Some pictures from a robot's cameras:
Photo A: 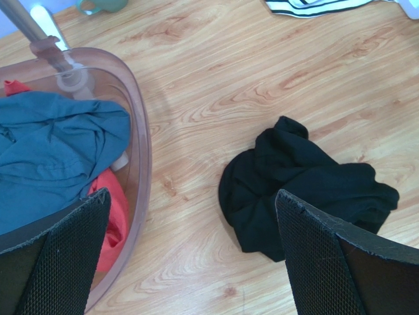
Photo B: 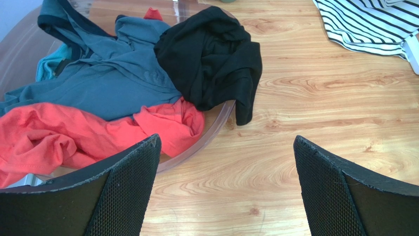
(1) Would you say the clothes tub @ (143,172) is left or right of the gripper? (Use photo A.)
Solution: left
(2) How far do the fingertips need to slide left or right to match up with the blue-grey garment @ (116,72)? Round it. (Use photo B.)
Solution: For the blue-grey garment @ (116,72): 0.21 meters to the left.
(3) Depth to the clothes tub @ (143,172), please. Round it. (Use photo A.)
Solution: Its depth is about 0.32 meters.
